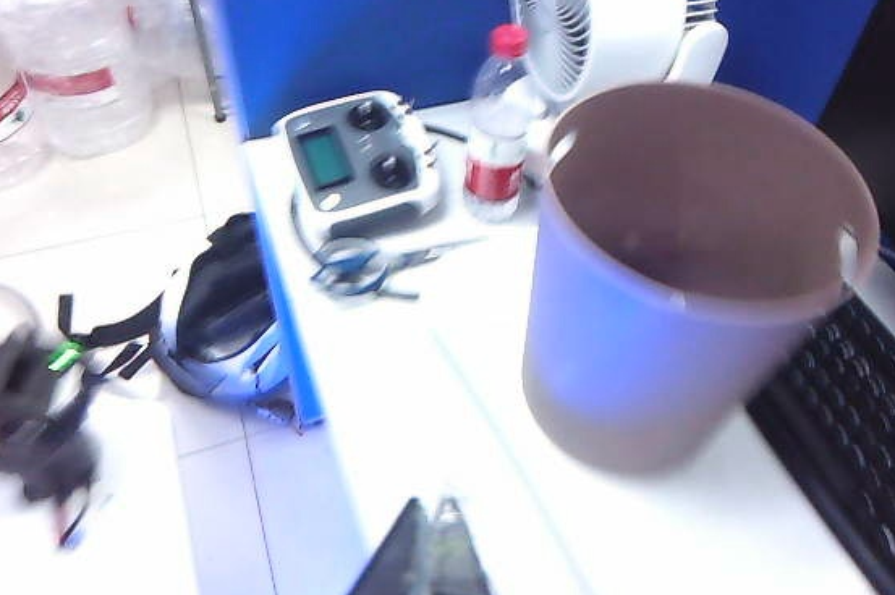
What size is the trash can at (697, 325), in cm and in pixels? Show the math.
Physical size ≈ 27.6 cm
Opposite edges: (684, 457), (723, 86)
Size in pixels = √((723 − 684)² + (457 − 86)²) = 373 px
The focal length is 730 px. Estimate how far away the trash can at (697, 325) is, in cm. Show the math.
Depth = focal length × physical size / size in pixels = 730 × 27.6 / 373 = 54.0 cm
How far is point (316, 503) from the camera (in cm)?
139.3
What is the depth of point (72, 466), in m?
0.576
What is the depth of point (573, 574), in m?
0.580
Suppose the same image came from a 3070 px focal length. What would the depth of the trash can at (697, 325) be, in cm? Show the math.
Depth = focal length × physical size / size in pixels = 3070 × 27.6 / 373 = 227.2 cm
